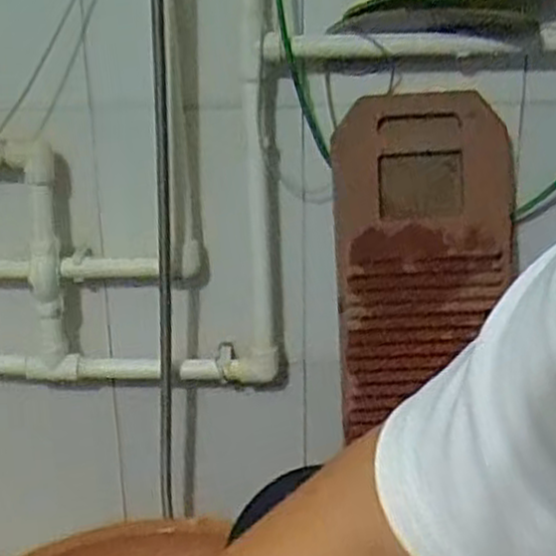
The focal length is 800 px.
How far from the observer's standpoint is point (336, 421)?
1.090 meters

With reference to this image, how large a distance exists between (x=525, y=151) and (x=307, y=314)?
0.330 meters

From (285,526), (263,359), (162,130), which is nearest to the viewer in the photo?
(285,526)

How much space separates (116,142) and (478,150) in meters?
0.449

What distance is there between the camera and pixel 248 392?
40.13 inches

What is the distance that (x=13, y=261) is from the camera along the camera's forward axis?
0.938 m

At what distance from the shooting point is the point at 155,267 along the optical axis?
0.994 m

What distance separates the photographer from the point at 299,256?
3.251 ft

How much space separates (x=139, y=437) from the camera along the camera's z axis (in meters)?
1.306

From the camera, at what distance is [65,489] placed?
1.289m

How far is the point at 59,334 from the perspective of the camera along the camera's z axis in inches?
39.25

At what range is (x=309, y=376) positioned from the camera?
1053 millimetres

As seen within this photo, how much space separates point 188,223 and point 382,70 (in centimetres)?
28.8

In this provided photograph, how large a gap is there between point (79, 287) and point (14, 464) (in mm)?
413

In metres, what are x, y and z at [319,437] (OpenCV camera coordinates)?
(0.056, 0.215, 1.087)

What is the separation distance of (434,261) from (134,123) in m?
0.412

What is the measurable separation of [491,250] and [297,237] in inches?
9.08

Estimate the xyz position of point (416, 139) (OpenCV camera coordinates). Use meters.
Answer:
(0.155, -0.155, 0.893)

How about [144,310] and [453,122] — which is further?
[144,310]

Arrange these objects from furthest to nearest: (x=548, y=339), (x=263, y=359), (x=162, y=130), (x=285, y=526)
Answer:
(x=263, y=359), (x=162, y=130), (x=285, y=526), (x=548, y=339)

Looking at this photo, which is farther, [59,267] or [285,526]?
[59,267]

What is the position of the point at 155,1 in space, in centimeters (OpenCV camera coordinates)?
(-13.3, -30.0, 85.4)

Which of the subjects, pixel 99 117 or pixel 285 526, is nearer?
pixel 285 526
